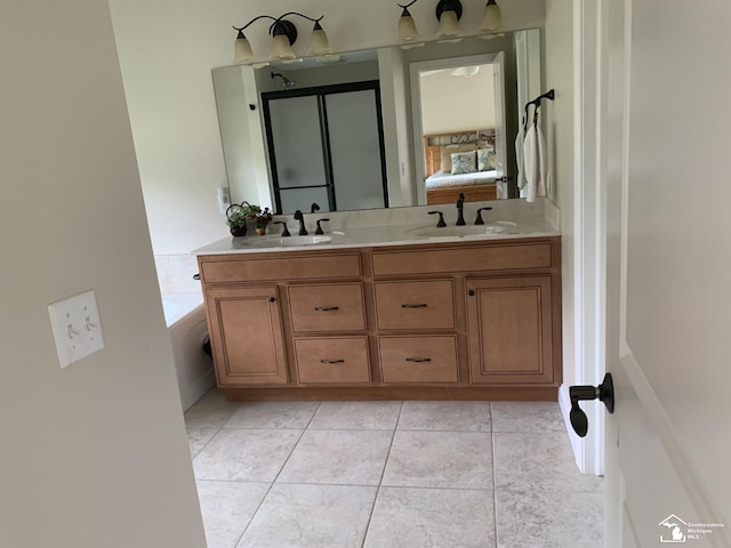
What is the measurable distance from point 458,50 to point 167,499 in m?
2.67

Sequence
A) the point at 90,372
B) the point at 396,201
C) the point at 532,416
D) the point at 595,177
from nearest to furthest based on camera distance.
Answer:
the point at 90,372
the point at 595,177
the point at 532,416
the point at 396,201

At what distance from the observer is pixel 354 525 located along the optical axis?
6.60 feet

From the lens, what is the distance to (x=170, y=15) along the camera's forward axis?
317cm

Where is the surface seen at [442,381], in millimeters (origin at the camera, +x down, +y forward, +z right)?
(558, 2824, 398)

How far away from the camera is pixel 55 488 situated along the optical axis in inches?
33.8

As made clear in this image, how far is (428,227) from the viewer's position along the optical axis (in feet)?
10.1

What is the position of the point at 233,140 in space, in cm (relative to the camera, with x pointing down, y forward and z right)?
(-81, 333, -80)

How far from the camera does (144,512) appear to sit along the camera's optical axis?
3.44 feet

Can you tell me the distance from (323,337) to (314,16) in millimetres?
1775

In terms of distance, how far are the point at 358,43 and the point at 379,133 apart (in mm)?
496

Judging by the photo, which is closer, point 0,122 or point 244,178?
point 0,122

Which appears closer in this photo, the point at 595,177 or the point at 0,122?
the point at 0,122

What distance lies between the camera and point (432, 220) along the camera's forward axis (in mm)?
3154

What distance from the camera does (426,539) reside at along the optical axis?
1904mm

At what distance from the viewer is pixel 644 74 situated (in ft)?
2.13

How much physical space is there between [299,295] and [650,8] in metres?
2.36

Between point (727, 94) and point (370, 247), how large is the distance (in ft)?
7.51

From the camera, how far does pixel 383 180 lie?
10.5 feet

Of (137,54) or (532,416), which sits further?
(137,54)

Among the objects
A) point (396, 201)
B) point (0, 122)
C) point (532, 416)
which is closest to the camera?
point (0, 122)

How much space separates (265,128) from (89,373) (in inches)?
101

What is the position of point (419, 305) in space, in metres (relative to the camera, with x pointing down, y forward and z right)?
(0.16, 2.75, 0.27)
